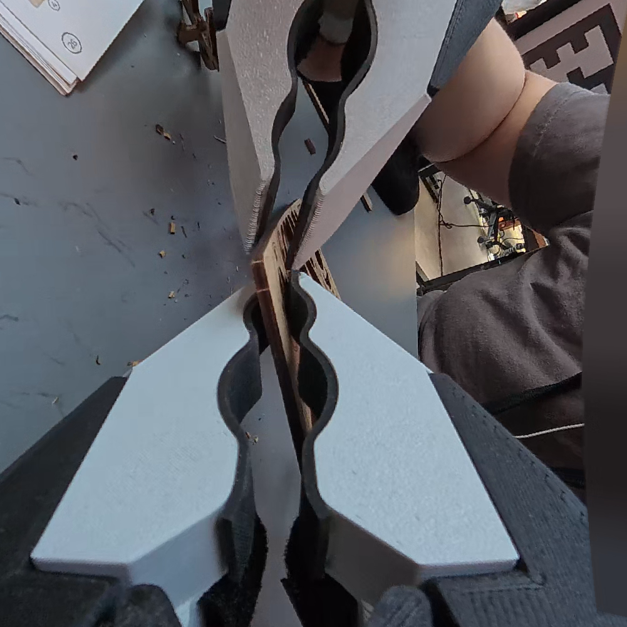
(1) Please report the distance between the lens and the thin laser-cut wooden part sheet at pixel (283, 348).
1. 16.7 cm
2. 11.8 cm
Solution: 2. 11.8 cm
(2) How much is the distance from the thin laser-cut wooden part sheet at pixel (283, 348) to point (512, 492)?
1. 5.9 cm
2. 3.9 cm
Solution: 1. 5.9 cm
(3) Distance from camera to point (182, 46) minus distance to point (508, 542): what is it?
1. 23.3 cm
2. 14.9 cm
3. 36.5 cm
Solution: 2. 14.9 cm
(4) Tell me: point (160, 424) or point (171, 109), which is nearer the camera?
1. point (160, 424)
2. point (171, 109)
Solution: 1. point (160, 424)
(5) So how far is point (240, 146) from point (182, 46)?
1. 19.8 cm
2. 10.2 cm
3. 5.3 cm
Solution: 2. 10.2 cm
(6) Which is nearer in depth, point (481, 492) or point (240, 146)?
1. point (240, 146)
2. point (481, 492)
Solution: 2. point (481, 492)
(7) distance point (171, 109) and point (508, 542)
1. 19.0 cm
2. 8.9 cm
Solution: 1. 19.0 cm
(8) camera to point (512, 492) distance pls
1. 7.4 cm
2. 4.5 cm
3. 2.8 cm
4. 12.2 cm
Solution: 1. 7.4 cm
